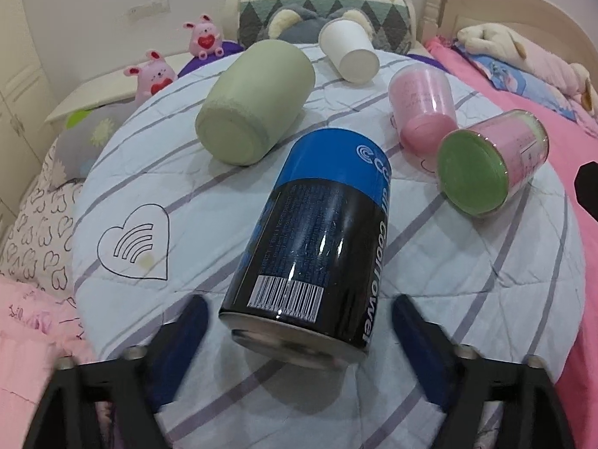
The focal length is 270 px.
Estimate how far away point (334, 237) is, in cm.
9.7
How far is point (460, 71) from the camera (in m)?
0.722
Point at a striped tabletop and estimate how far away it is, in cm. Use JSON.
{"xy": [456, 270], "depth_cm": 15.0}
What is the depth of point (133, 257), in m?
0.154
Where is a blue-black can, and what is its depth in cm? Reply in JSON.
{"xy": [311, 240], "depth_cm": 9.6}
